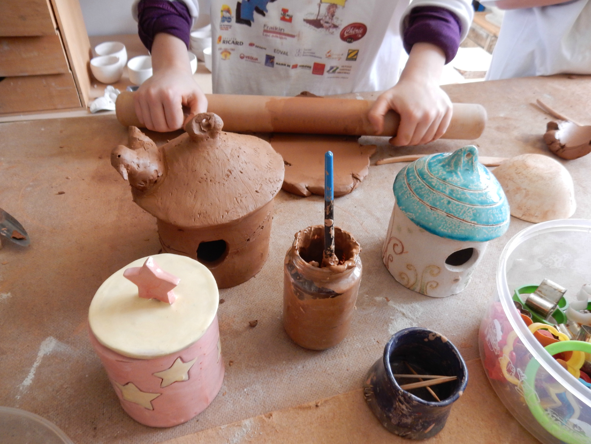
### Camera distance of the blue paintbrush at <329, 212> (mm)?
About 418 millimeters.

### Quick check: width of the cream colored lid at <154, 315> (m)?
About 0.102 meters.

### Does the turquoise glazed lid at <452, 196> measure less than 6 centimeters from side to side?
No.

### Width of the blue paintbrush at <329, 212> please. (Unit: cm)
About 0.7 centimeters.

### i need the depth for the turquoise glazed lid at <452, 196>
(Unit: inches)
About 18.8 inches.

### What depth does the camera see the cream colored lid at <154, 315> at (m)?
About 0.381 meters.

